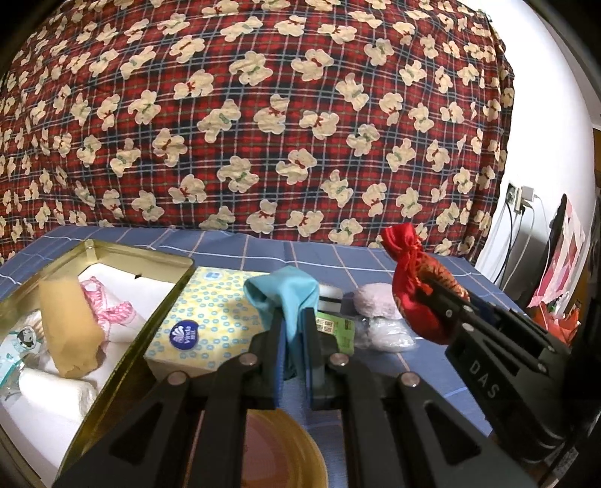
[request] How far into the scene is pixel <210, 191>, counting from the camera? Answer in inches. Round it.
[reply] Approximately 16 in.
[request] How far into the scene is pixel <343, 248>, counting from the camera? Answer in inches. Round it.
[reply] Approximately 19 in.
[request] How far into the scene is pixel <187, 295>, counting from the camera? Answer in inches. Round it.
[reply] Approximately 7 in.
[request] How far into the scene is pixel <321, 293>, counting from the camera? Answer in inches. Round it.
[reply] Approximately 10 in.
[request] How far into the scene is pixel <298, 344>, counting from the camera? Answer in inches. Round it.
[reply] Approximately 4 in.
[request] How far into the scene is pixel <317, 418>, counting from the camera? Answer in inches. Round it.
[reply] Approximately 6 in.
